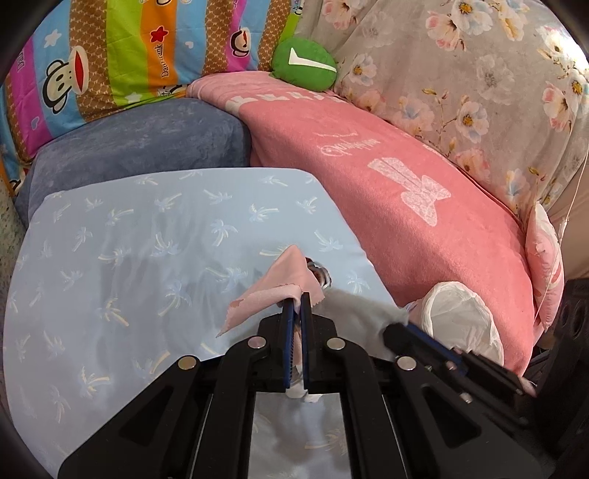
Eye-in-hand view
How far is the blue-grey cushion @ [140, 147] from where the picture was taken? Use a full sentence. The blue-grey cushion @ [140, 147] sits 0.435 metres from the camera.
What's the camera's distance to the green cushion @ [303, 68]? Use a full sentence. The green cushion @ [303, 68] has a depth from the camera of 0.888 metres.
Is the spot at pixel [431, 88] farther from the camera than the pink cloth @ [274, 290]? yes
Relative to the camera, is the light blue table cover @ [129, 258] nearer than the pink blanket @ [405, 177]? yes
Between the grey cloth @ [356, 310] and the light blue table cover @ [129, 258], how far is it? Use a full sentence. The Euclidean distance from the light blue table cover @ [129, 258] to the grey cloth @ [356, 310] measures 0.295 metres.
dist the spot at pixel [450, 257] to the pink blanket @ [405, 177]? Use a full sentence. distance from the spot at pixel [450, 257] to the pink blanket @ [405, 177] is roughly 0.250 metres
